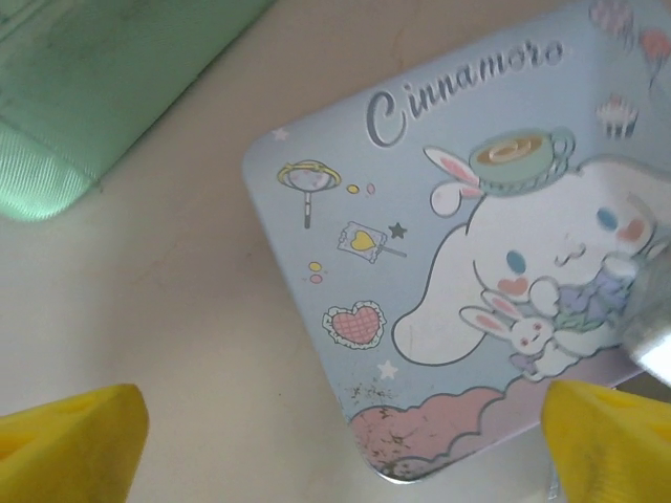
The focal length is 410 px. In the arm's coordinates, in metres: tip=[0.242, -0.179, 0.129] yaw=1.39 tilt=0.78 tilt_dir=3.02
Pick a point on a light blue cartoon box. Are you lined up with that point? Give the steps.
Light blue cartoon box: pixel (451, 263)
Going straight down, the gripper lands at: (352, 395)
Error right in the image: about 0.035 m
Error up in the image: about 0.042 m
Image right, in the arm's axes = (cos(yaw), sin(yaw)) = (cos(1.39), sin(1.39)) = (0.180, 0.984)
Image up, in the arm's axes = (-sin(yaw), cos(yaw)) = (-0.984, 0.180)
Move = error right * image right + error up * image up = 0.035 * (0.180, 0.984) + 0.042 * (-0.984, 0.180) = (-0.035, 0.042) m
Target = tip + move = (0.242, -0.179) + (-0.035, 0.042) = (0.207, -0.137) m
Length of the move = sqrt((-0.035)^2 + 0.042^2) = 0.055 m
Lined up (within 0.02 m)? 0.055 >= 0.02, so no
